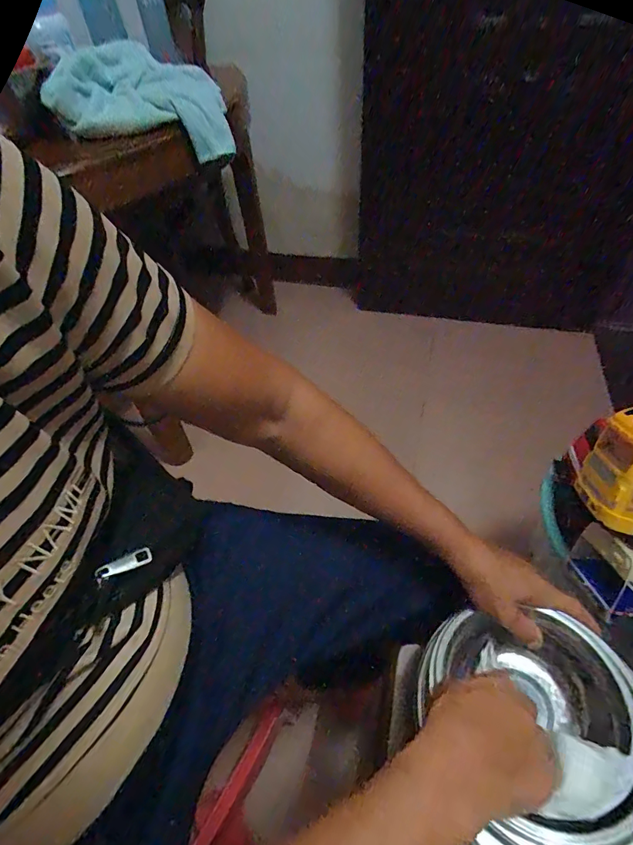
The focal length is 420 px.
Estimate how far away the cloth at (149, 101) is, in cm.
70.0
